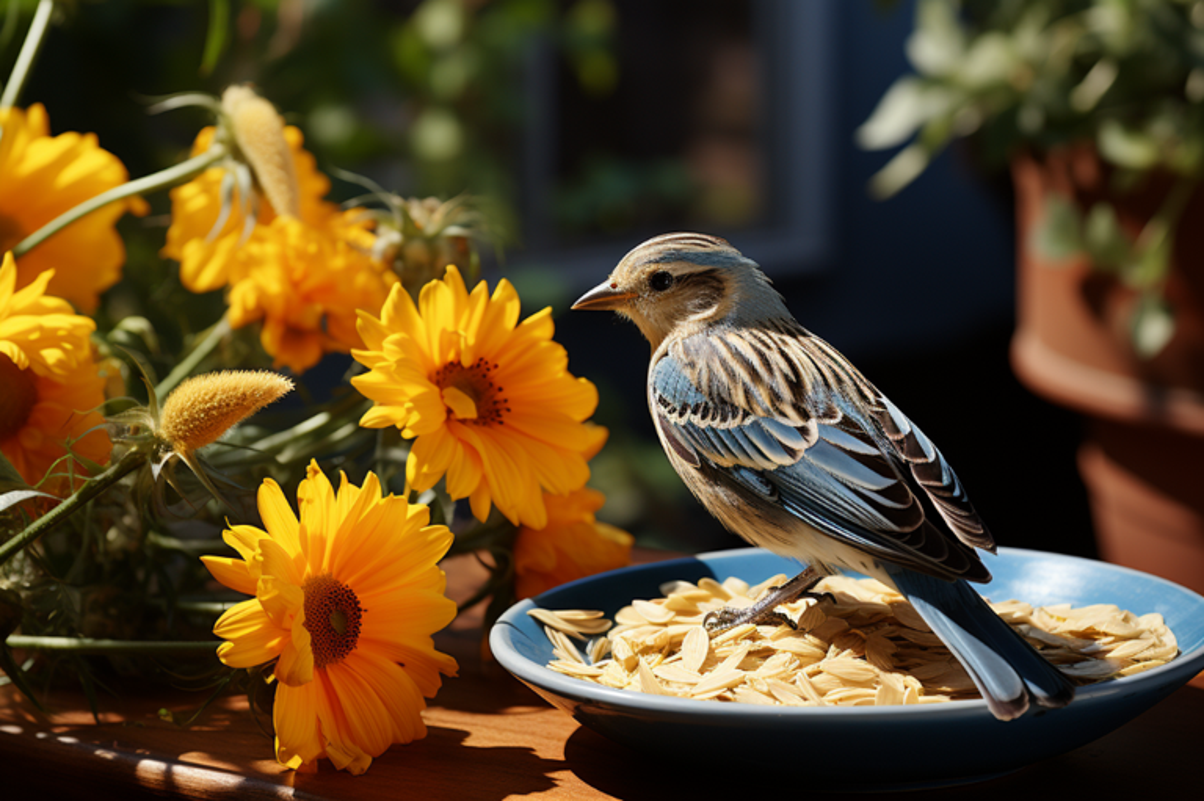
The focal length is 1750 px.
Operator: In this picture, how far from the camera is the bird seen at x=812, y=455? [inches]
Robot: 18 inches.
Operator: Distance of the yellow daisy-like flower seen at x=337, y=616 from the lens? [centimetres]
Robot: 43 centimetres.
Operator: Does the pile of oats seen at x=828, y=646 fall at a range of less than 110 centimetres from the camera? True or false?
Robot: True.
